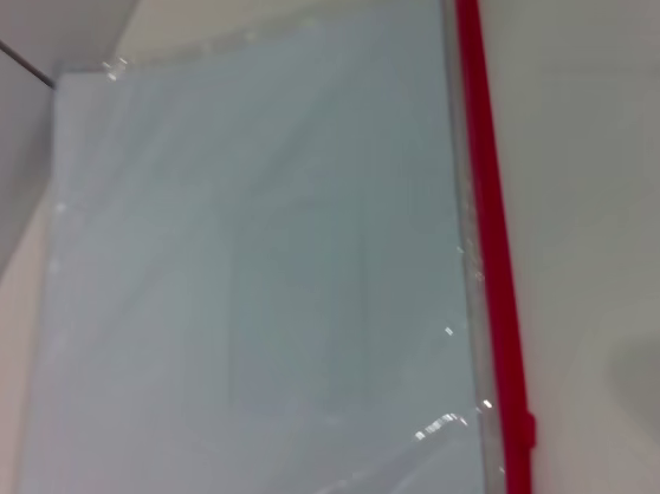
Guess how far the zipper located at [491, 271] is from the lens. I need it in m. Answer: 0.274
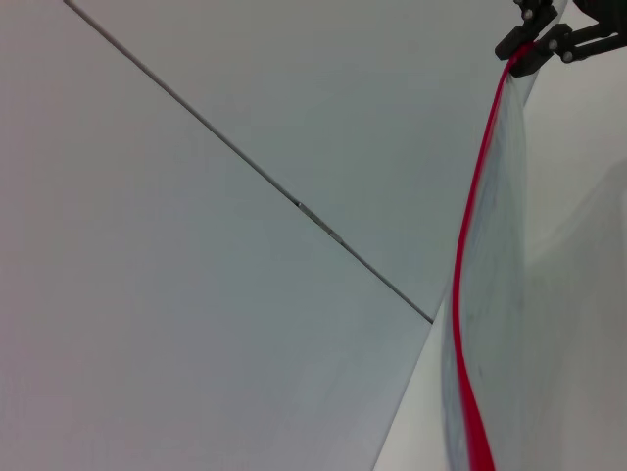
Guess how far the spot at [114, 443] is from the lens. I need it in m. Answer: 0.332
